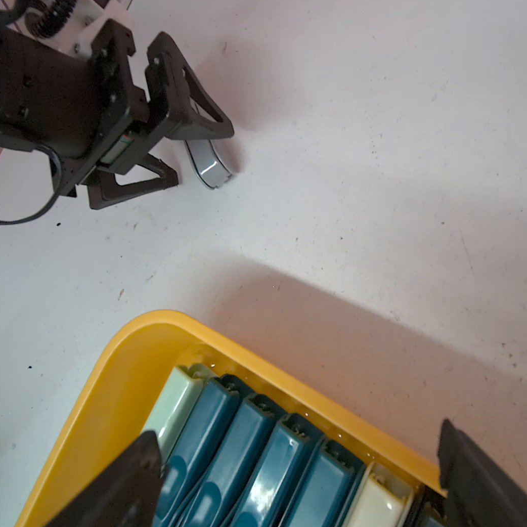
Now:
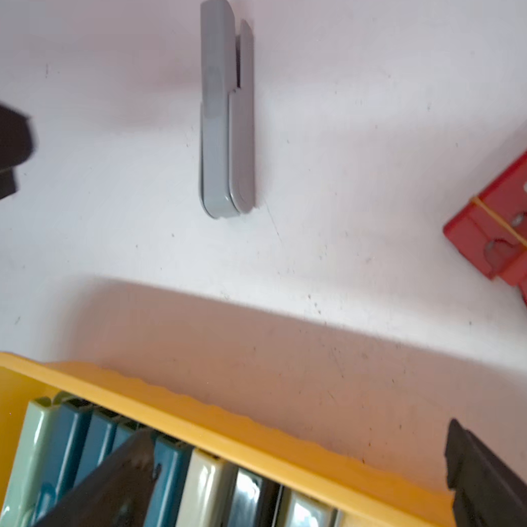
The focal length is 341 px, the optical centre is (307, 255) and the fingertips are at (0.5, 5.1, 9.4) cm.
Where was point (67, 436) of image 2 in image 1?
[210, 415]
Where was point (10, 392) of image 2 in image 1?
[160, 352]
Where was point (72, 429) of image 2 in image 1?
[217, 410]
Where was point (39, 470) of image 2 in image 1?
[173, 441]
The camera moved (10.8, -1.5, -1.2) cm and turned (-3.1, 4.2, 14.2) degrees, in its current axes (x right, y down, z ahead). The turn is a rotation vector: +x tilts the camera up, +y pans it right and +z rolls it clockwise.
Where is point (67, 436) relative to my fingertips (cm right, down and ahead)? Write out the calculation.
Same point in image 1: (210, 415)
Lens distortion: small
Without the rotation = (210, 415) rotated by (3.1, -4.2, -14.2) degrees = (226, 418)
Shift in x = 226 - 67 = 159 px
Pixels from centre = 226 - 307 = -81 px
Depth = (focal length · move right - pixels from centre · move ahead) / shift = (341 · 10.8 - (-81) · (-1.2)) / 159 = (3682.8 - 97.2) / 159 = 3585.6 / 159 = 22.6 cm
Right of the camera ≈ -16.0 cm
Down from the camera ≈ 11.1 cm
From the fingertips = (right, down, depth) - fingertips = (-16.0, 11.1, 22.6) - (0.5, 5.1, 9.4) = (-16.5, 6.0, 13.2) cm
If I closed now, would that point be between the fingertips? no
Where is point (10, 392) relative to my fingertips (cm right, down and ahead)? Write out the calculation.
Same point in image 1: (160, 352)
Lens distortion: small
Without the rotation = (160, 352) rotated by (3.1, -4.2, -14.2) degrees = (159, 372)
Shift in x = 159 - 10 = 149 px
Pixels from centre = 159 - 307 = -148 px
Depth = (focal length · move right - pixels from centre · move ahead) / shift = (341 · 10.8 - (-148) · (-1.2)) / 149 = (3682.8 - 177.6) / 149 = 3505.2 / 149 = 23.5 cm
Right of the camera ≈ -20.6 cm
Down from the camera ≈ 8.8 cm
From the fingertips = (right, down, depth) - fingertips = (-20.6, 8.8, 23.5) - (0.5, 5.1, 9.4) = (-21.1, 3.7, 14.1) cm
If I closed now, would that point be between the fingertips? no
